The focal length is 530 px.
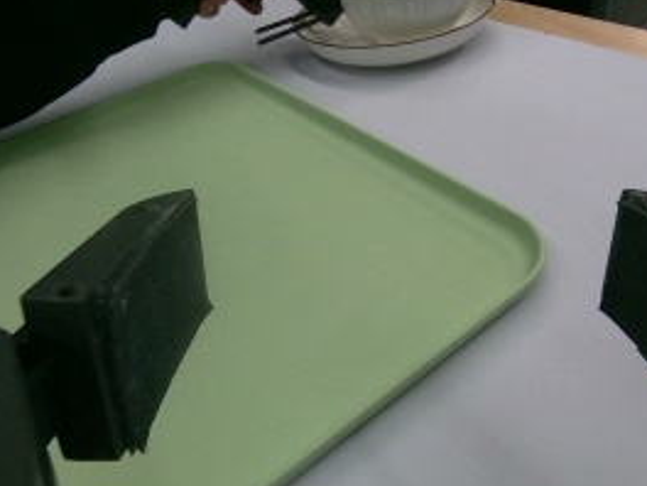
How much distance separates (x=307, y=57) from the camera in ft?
1.64

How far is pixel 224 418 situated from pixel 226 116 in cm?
26.9

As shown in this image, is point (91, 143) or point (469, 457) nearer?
point (469, 457)

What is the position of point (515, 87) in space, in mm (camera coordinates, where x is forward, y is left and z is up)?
(386, -144, 117)

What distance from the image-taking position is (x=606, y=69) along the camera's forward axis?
0.38 m

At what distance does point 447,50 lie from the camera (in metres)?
0.42

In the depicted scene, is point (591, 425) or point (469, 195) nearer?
point (591, 425)

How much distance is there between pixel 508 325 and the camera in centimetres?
22.6

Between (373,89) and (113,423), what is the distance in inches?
15.19

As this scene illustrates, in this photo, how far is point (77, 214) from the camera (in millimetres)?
357

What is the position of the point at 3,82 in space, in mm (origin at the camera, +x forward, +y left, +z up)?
(408, 230, 117)

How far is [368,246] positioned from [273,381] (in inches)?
3.48

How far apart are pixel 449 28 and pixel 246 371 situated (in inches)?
12.87

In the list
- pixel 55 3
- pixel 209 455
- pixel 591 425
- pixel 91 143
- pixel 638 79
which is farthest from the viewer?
pixel 91 143

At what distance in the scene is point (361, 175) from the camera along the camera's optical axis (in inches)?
12.95

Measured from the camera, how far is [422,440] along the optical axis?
0.640ft

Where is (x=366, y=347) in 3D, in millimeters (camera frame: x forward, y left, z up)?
(230, -19, -45)

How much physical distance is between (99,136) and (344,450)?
0.34 meters

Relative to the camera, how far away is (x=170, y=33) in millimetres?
624

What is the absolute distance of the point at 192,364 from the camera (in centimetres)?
24.4

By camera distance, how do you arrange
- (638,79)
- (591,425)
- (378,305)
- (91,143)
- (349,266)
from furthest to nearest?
(91,143), (638,79), (349,266), (378,305), (591,425)

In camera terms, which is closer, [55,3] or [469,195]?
[469,195]

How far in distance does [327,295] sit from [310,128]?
6.53 inches
